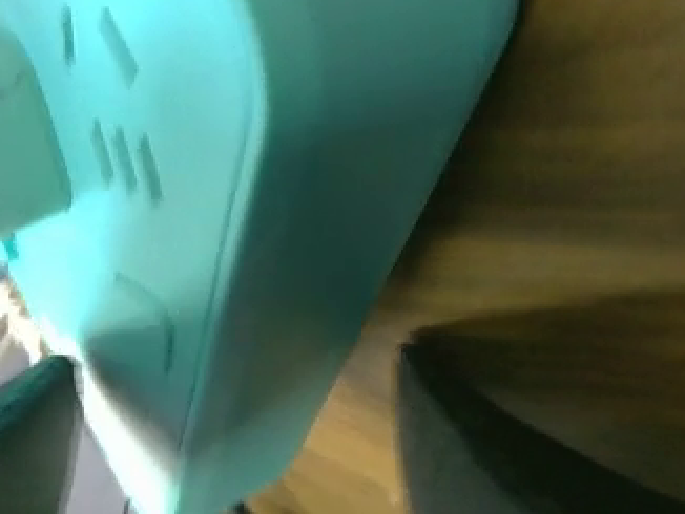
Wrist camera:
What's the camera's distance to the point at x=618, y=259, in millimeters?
99 mm.
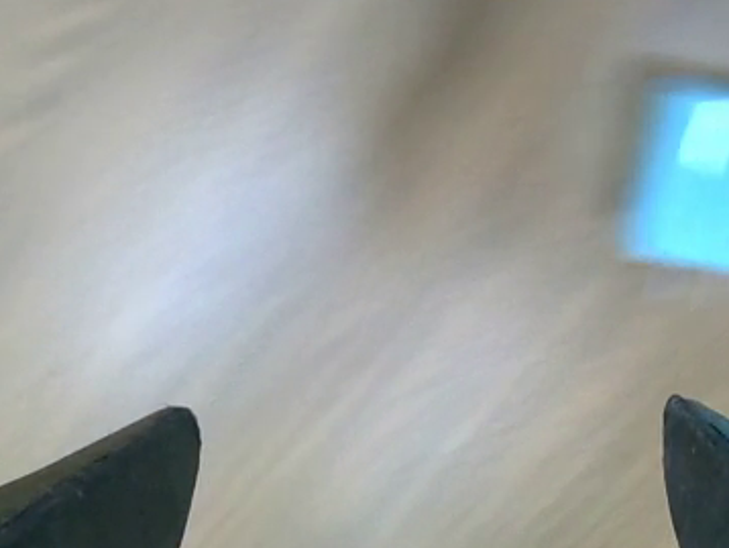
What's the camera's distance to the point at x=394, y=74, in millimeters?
218 mm.
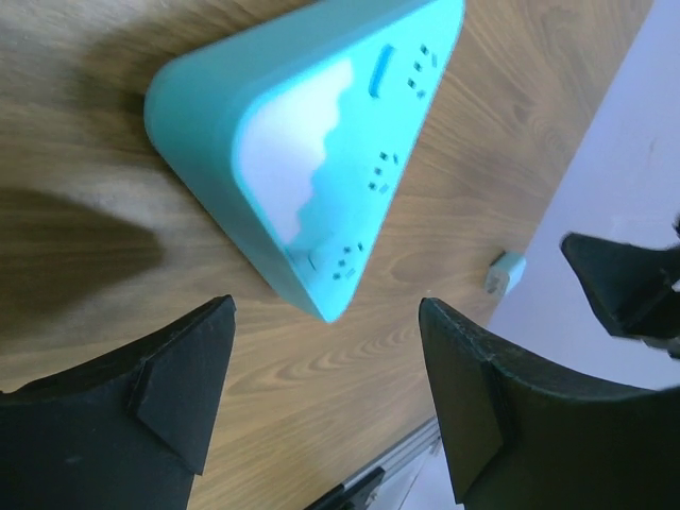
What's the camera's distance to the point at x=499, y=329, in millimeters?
647 mm.
